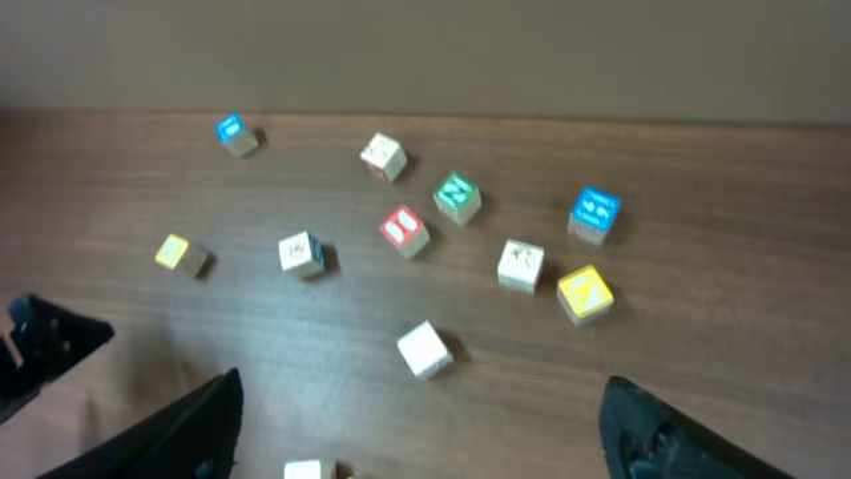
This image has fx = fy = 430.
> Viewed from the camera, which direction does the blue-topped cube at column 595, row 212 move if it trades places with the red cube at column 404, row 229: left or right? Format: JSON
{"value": "left"}
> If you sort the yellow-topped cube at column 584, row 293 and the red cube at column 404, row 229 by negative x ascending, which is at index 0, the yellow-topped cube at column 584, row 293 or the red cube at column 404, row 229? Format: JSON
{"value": "the yellow-topped cube"}
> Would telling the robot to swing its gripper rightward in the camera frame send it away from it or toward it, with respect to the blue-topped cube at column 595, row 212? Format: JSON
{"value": "toward it"}
